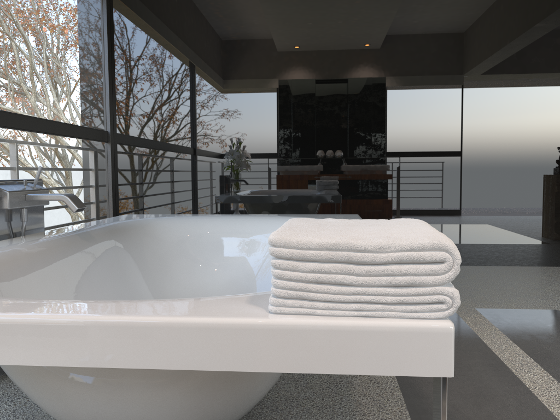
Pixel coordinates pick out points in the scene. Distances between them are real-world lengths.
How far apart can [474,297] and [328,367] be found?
2.36 meters

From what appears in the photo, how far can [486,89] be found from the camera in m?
3.69

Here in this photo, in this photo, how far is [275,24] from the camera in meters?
3.79

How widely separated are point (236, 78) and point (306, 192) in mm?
1059

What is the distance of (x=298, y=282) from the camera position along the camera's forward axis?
0.78 metres

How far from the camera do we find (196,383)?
40.9 inches

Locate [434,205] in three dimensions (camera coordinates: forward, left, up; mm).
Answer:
(3778, -1204, -6)

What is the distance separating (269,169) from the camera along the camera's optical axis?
387cm

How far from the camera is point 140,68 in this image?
3.91 metres

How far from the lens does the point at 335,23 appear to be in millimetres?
3753

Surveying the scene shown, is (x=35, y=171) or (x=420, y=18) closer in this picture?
(x=420, y=18)

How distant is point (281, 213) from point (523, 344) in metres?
2.16

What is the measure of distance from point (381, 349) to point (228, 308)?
0.85 ft

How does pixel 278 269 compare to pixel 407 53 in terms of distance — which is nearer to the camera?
pixel 278 269

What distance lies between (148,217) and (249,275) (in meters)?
0.61

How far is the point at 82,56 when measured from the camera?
23.8ft

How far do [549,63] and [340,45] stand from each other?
1566 mm

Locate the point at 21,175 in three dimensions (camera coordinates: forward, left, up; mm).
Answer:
(4005, 2139, 247)

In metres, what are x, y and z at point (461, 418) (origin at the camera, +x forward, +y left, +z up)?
(1.44, -0.54, -0.63)

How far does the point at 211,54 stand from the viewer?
385cm

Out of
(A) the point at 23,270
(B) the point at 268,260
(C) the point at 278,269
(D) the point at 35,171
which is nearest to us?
(C) the point at 278,269

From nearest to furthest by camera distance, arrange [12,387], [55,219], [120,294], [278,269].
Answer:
1. [278,269]
2. [12,387]
3. [120,294]
4. [55,219]
